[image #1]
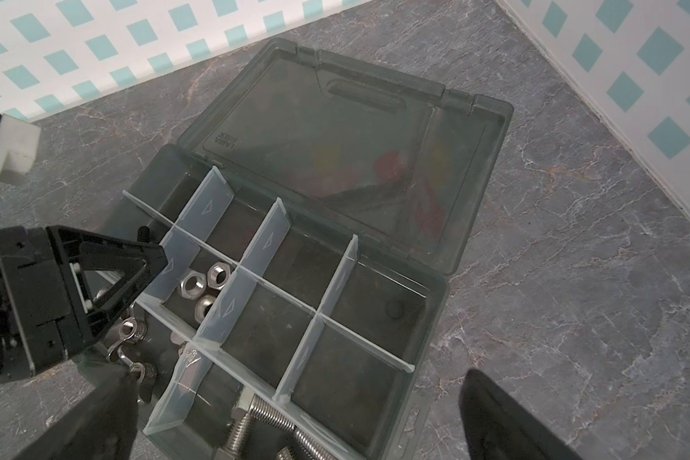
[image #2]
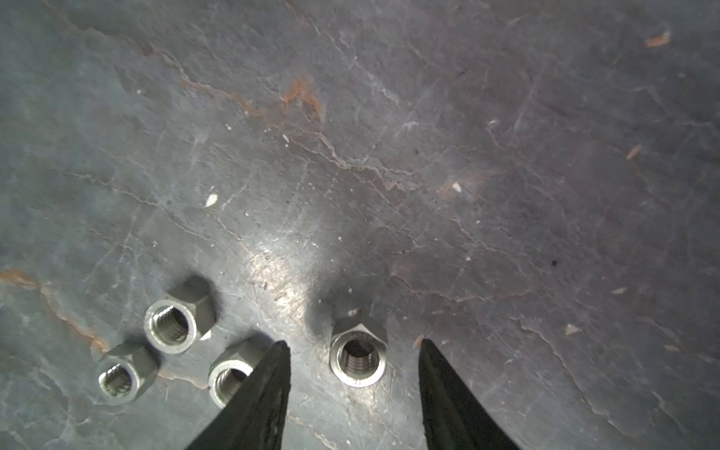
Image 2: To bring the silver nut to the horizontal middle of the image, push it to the right.
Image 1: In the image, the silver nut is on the left.
